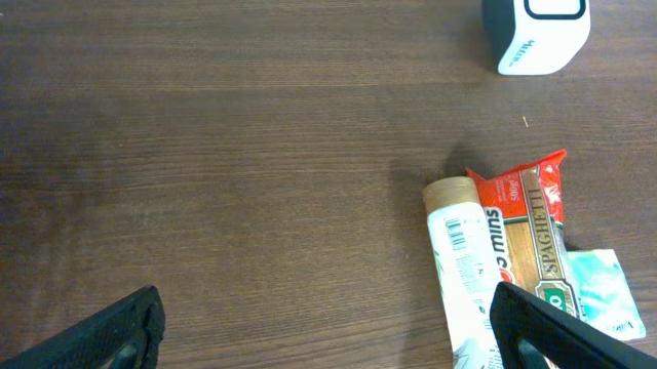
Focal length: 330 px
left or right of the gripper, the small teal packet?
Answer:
right
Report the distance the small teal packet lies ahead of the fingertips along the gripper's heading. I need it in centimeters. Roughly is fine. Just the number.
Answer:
13
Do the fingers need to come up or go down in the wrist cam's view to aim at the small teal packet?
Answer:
down
